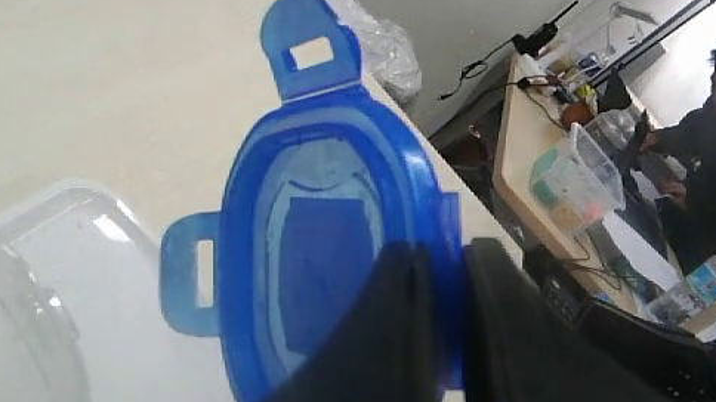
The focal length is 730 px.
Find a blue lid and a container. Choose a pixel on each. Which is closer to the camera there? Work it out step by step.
Blue lid: at (332, 178), depth ≈ 16.0 cm
Container: at (576, 181), depth ≈ 129.4 cm
Compare the depths: 16.0 < 129.4
Closer: blue lid
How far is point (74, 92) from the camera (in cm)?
49.1
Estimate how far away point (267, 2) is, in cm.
83.8
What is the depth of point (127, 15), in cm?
60.0
